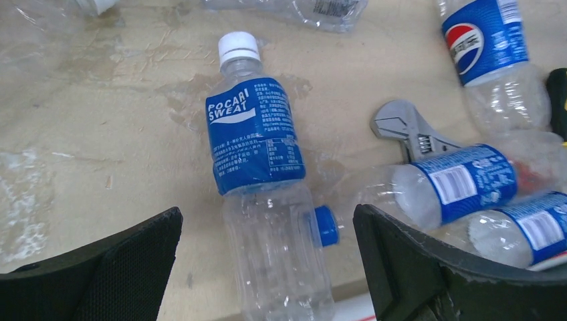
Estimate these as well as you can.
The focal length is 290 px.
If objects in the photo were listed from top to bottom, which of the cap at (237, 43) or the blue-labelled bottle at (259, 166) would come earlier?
the cap
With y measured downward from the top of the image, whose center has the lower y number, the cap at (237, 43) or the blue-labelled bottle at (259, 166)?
the cap
